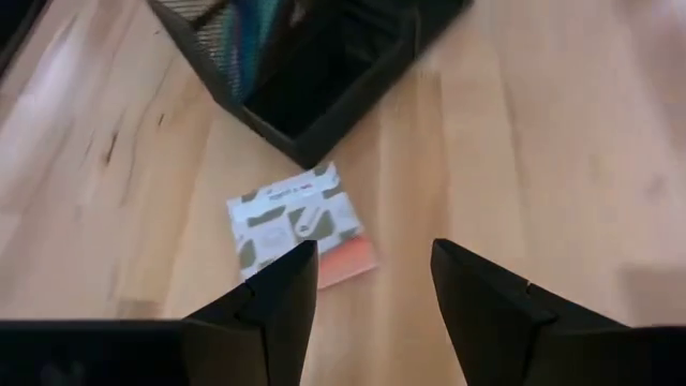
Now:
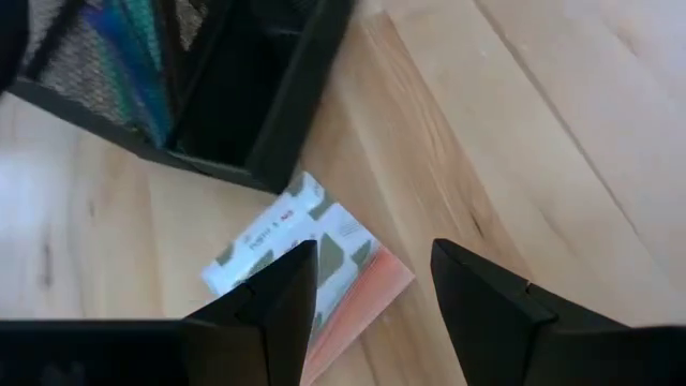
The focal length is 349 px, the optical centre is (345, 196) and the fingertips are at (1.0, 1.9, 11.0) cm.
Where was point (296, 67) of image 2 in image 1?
[358, 87]
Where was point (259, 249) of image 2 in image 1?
[276, 202]
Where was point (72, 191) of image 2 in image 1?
[151, 100]
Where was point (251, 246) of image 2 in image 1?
[270, 197]
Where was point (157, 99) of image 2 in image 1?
[250, 63]
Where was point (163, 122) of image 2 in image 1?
[245, 83]
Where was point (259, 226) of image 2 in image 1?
[283, 186]
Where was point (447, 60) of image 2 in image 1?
[466, 127]
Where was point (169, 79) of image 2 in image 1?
[265, 57]
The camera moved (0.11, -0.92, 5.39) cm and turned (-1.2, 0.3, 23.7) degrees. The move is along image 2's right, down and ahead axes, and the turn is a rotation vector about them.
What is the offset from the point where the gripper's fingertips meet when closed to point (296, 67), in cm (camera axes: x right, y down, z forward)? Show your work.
In image 1: (358, 87)
Lens distortion: small
Corrected for the turn = (358, 87) rotated by (1.2, -0.3, -23.7) degrees = (310, 83)
Shift in y = 83 - 67 = 16 px
Pixels from centre = 83 - 196 = -113 px
Depth = (focal length × move down - pixels from centre × move ahead) / shift = (349 × (-0.92) - (-113) × 5.39) / 16 = (-321.08 - (-609.07)) / 16 = 287.99 / 16 = 18.0 cm
Right of the camera = (x - centre x) × depth / focal length = (296 - 345) × 18.0 / 349 = -2.5 cm
Down from the camera = (y - centre y) × depth / focal length = (67 - 196) × 18.0 / 349 = -6.7 cm
From the fingertips = (right, down, depth) - fingertips = (-2.5, -6.7, 18.0) - (1.0, 1.9, 11.0) = (-3.5, -8.6, 7.0) cm
Is that point where the fingertips would close? no
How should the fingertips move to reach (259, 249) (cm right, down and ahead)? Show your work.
In image 1: (276, 202)
Lens distortion: small
Corrected for the turn = (276, 202) rotated by (1.2, -0.3, -23.7) degrees = (281, 222)
Shift in y = 222 - 249 = -27 px
Pixels from centre = 222 - 196 = 26 px
Depth = (focal length × move down - pixels from centre × move ahead) / shift = (349 × (-0.92) - 26 × 5.39) / (-27) = (-321.08 - 140.14) / (-27) = -461.22 / (-27) = 17.1 cm
Right of the camera = (x - centre x) × depth / focal length = (259 - 345) × 17.1 / 349 = -4.2 cm
Down from the camera = (y - centre y) × depth / focal length = (249 - 196) × 17.1 / 349 = 2.6 cm
From the fingertips = (right, down, depth) - fingertips = (-4.2, 2.6, 17.1) - (1.0, 1.9, 11.0) = (-5.2, 0.7, 6.1) cm
Is that point where the fingertips would close? no
